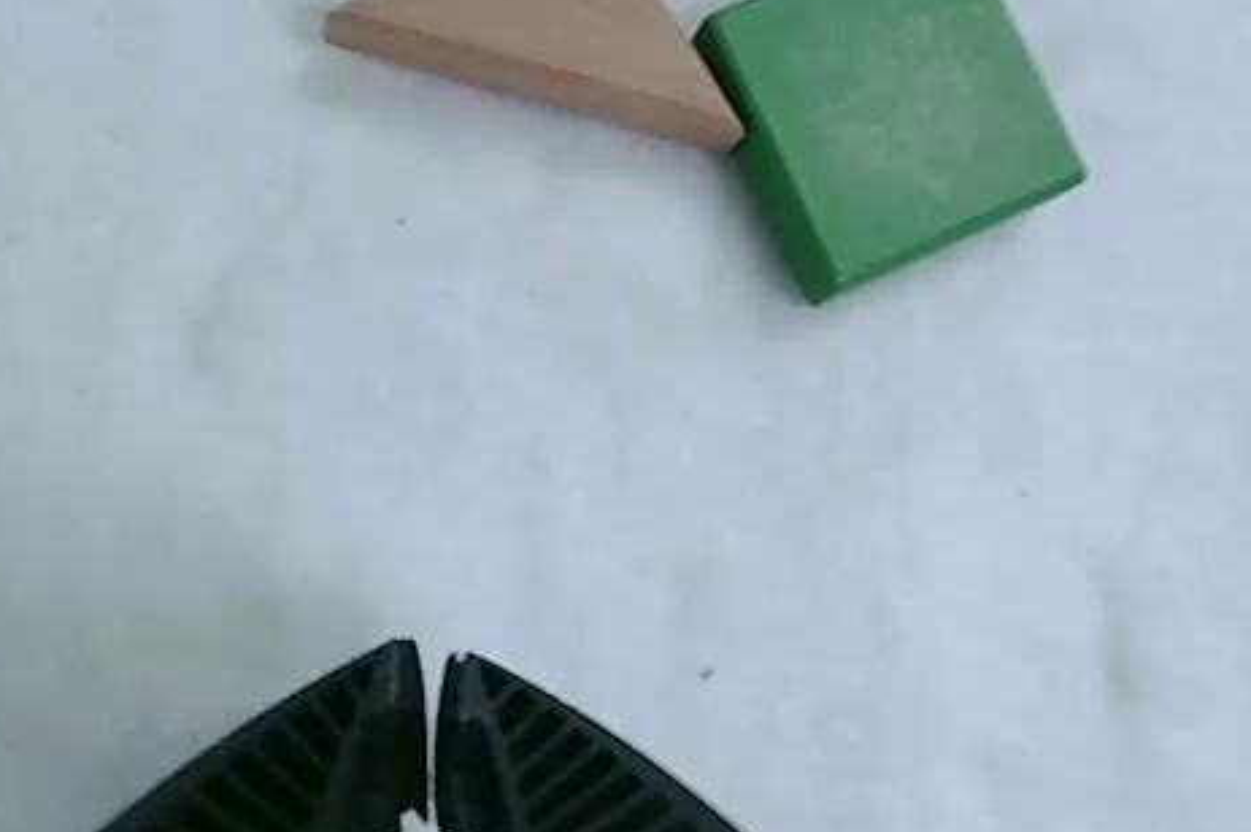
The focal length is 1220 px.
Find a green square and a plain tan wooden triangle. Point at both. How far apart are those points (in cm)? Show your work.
Green square: pixel (879, 76), depth ≈ 14.0 cm
Plain tan wooden triangle: pixel (539, 9), depth ≈ 13.5 cm
Difference across the image ≈ 4.0 cm
Depth difference = 14.0 - 13.5 = 0.5 cm
Total distance = √(difference across the image² + depth difference²) = √(4.0² + 0.5²) = 4.0 cm
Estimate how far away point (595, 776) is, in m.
0.10
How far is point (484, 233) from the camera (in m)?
0.14
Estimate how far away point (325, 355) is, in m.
0.14
